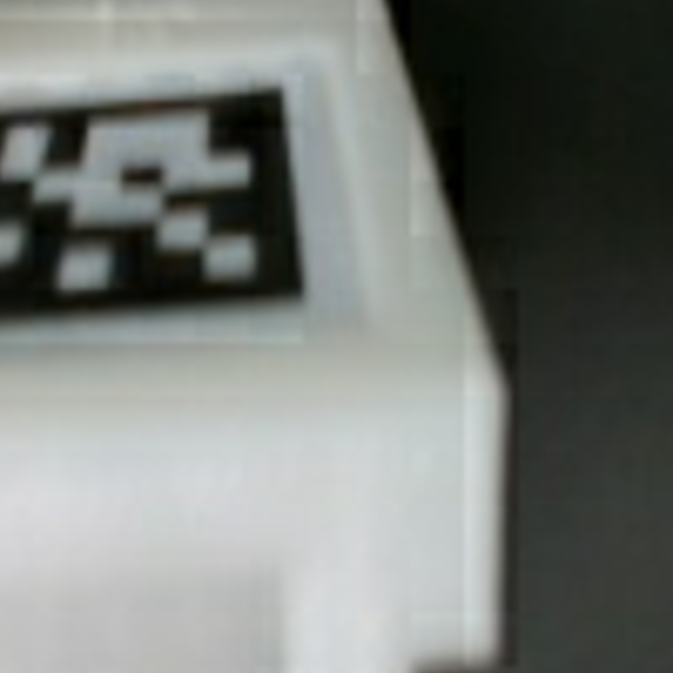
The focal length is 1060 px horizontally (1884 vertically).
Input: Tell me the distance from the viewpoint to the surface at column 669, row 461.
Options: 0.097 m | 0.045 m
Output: 0.097 m
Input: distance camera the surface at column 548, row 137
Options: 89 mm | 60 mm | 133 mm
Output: 89 mm
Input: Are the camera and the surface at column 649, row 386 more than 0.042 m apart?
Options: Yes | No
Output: Yes
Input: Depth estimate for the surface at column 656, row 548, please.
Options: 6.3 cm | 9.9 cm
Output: 9.9 cm
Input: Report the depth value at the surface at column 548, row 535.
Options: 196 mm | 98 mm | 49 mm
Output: 98 mm
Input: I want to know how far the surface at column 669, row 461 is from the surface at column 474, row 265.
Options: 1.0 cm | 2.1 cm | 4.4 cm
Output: 2.1 cm
